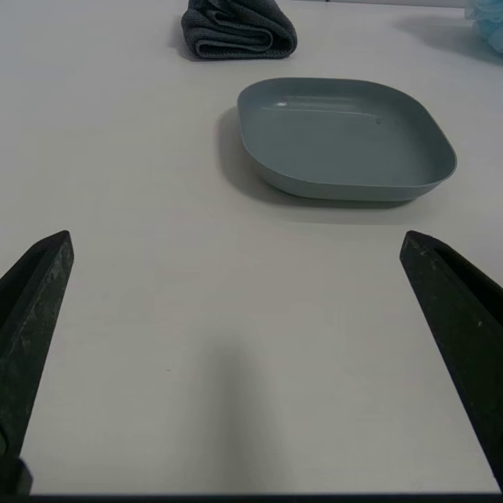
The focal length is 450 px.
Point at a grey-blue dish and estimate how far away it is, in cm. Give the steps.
Position in the image: (344, 140)
Endpoints: (242, 136), (448, 142)
Apparent size = √((448 - 242)² + (142 - 136)²) = 206 px
True size ≈ 13.1 cm
Distance = focal length × true size / apparent size = 450 × 13.1 / 206 = 28.6 cm
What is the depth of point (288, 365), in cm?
19.6
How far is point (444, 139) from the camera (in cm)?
28.3
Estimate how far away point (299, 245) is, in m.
0.248
